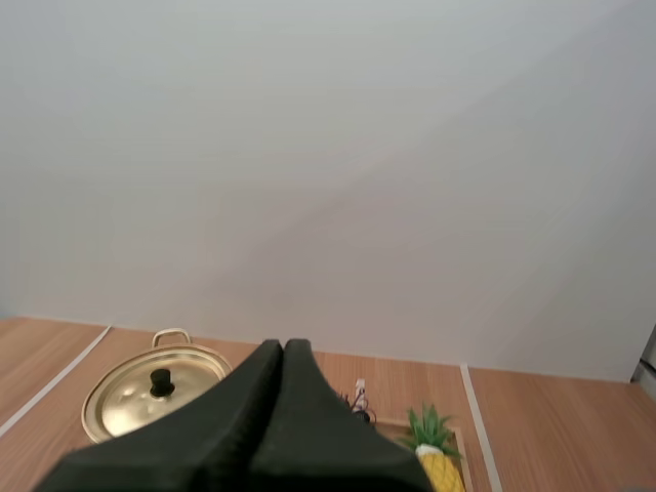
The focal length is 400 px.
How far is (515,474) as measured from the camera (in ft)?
1.535

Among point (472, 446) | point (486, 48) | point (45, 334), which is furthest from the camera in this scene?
point (45, 334)

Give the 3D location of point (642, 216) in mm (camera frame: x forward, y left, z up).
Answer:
(510, -404, 43)

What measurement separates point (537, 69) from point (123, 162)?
556mm

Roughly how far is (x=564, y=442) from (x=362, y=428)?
580 mm

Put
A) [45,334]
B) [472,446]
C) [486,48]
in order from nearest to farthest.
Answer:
[486,48] < [472,446] < [45,334]

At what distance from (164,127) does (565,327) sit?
0.647 meters

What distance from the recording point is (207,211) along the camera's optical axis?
23.07 inches

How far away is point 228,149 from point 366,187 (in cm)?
19.6

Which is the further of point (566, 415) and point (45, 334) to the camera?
point (45, 334)

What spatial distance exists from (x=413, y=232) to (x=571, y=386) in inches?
13.71

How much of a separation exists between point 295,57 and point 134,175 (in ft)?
0.948

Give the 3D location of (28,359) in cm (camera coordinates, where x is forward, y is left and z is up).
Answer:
(62.2, 47.8, -17.3)

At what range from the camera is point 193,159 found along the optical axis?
554 millimetres

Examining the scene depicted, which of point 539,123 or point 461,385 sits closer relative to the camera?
point 539,123

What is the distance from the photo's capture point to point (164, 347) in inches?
21.30

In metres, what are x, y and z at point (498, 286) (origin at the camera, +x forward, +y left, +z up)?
(0.578, -0.245, -0.053)

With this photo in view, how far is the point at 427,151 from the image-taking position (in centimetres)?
51.0

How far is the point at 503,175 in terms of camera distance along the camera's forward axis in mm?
511

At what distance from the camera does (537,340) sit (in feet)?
1.993

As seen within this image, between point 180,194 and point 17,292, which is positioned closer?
point 180,194

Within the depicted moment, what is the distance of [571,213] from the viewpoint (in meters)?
0.520

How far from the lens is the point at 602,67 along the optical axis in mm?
450
